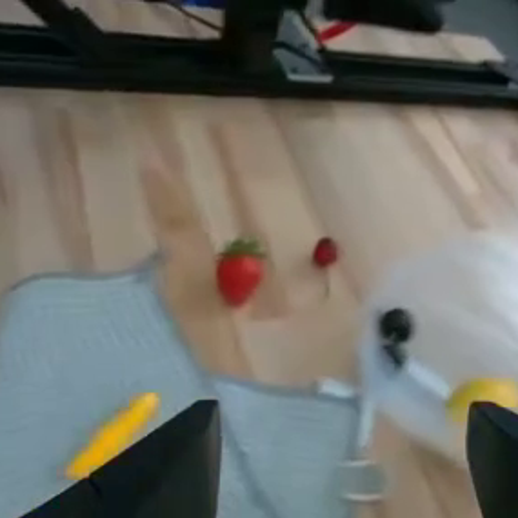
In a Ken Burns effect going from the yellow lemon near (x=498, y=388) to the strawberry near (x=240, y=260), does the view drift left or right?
left
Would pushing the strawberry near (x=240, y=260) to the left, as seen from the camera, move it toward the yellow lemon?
no
